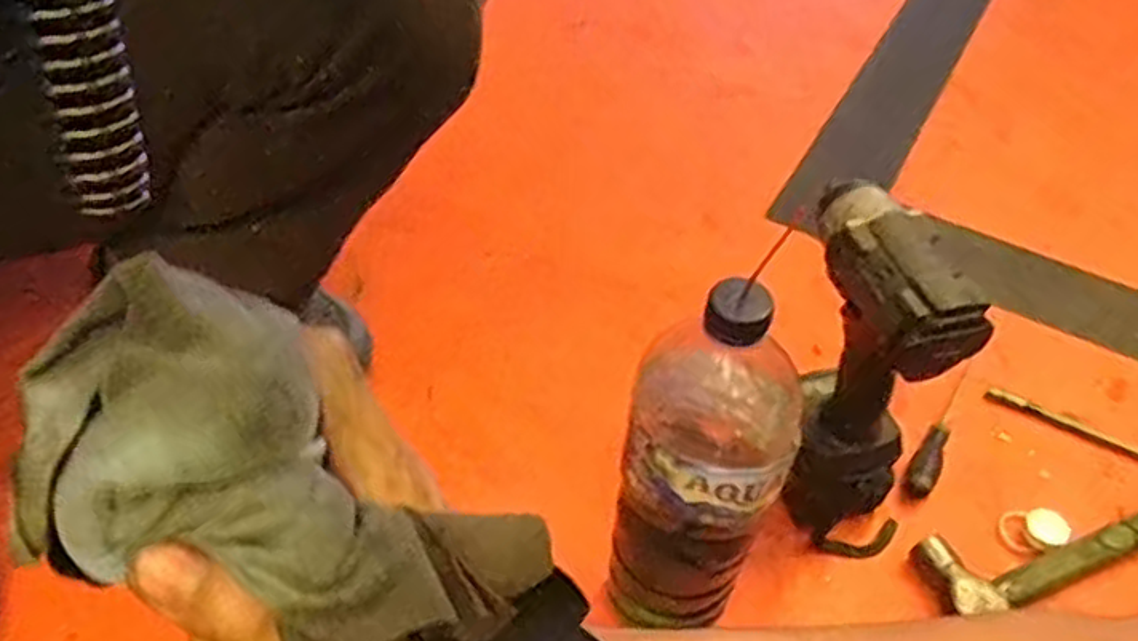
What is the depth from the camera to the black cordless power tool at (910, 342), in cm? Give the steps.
Edge pixels: (863, 179), (818, 539)
True size parallel to the image plane ~ 25.7 cm
Apparent size = sqrt((863 - 818)**2 + (539 - 179)**2) = 363 px
Focal length ~ 910 px
Distance from the camera = focal length * true size / apparent size = 910 * 25.7 / 363 = 64.4 cm
